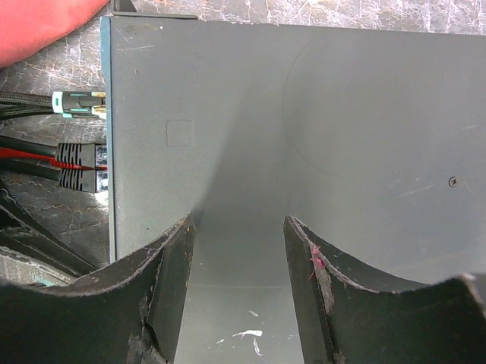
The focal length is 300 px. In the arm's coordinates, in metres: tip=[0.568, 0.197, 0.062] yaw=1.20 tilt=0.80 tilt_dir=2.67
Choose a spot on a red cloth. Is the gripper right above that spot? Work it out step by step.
Red cloth: at (31, 23)
Going straight down, the gripper lands at: (236, 220)
Offset right in the picture ≈ -0.115 m
Offset up in the picture ≈ 0.111 m
Picture right, in the arm's axes = (cos(yaw), sin(yaw)) = (cos(1.20), sin(1.20)) = (0.362, 0.932)
Picture up, in the arm's axes = (-sin(yaw), cos(yaw)) = (-0.932, 0.362)
Move = offset right × picture right + offset up × picture up = -0.115 × (0.362, 0.932) + 0.111 × (-0.932, 0.362) = (-0.145, -0.067) m
Target = tip + move = (0.568, 0.197) + (-0.145, -0.067) = (0.423, 0.130) m
Length of the move = √((-0.145)² + (-0.067)²) = 0.160 m
Lined up (within 0.02 m)? 0.160 ≥ 0.02, so no
